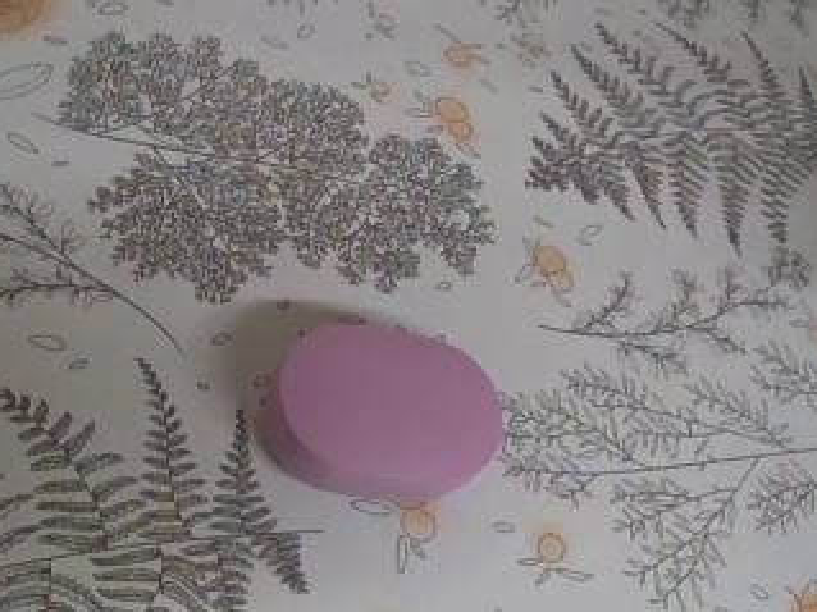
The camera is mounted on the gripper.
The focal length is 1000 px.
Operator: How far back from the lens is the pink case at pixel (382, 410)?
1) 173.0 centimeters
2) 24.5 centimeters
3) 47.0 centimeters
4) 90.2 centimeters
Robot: 2
